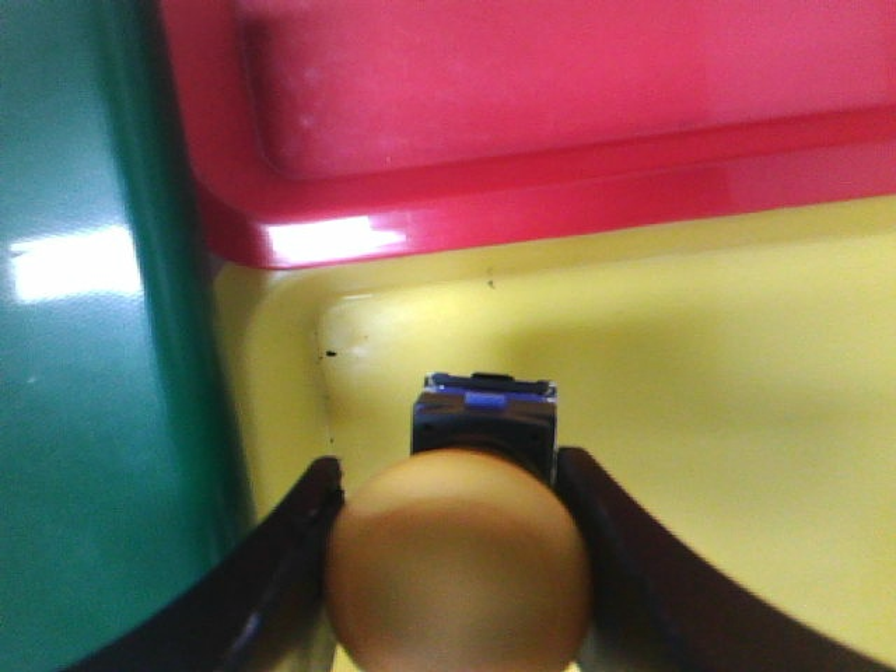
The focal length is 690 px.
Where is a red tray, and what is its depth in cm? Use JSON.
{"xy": [560, 114], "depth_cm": 19.2}
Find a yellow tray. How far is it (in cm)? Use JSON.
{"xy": [728, 422], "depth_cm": 20.5}
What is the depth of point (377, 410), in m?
0.207
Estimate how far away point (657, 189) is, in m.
0.166
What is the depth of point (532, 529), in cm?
8.7
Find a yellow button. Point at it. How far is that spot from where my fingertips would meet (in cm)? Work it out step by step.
Where the fingertips would meet: pixel (461, 508), depth: about 11.7 cm
Yellow button: pixel (461, 562), depth: about 8.5 cm
Forward = object depth - fingertip depth = 8.5 - 11.7 = -3.2 cm
Right of the fingertips: about -0.1 cm
Down from the fingertips: about -0.2 cm
Straight-line distance = sqrt(forward^2 + right^2 + down^2) = sqrt((-3.2)^2 + (-0.1)^2 + (-0.2)^2) = 3.2 cm
